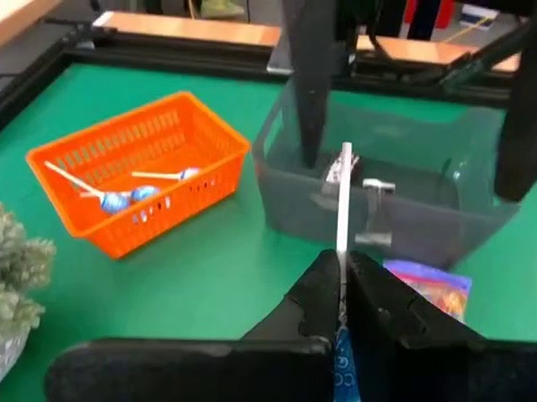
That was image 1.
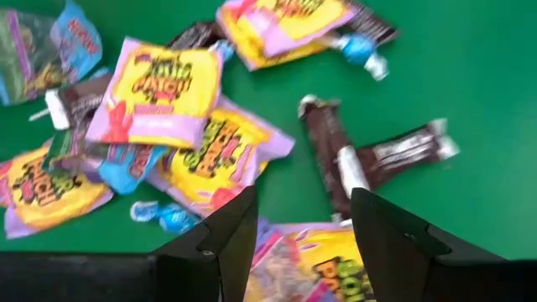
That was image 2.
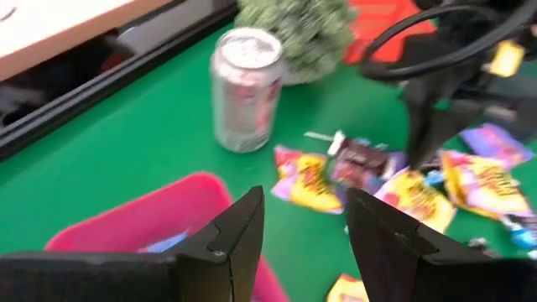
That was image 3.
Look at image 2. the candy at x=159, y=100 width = 77 mm
